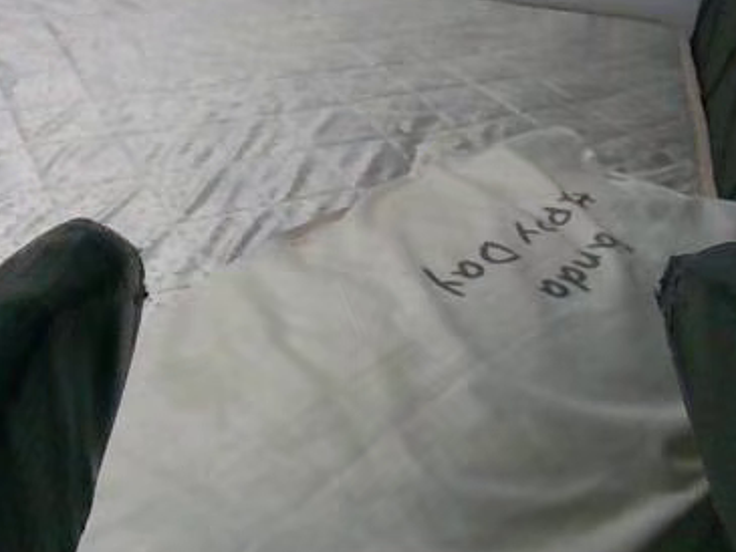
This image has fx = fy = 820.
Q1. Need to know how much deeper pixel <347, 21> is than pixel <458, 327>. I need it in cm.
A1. ~79.8 cm

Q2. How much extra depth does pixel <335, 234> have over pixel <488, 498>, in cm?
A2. ~16.9 cm

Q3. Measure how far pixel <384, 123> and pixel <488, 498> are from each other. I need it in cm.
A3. ~66.2 cm

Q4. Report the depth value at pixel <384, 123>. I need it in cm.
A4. ~95.0 cm

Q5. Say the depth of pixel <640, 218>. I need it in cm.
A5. ~50.7 cm

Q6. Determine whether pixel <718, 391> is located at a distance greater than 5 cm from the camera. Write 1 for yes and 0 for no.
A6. 1

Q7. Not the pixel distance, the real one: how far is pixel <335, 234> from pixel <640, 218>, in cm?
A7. ~18.7 cm

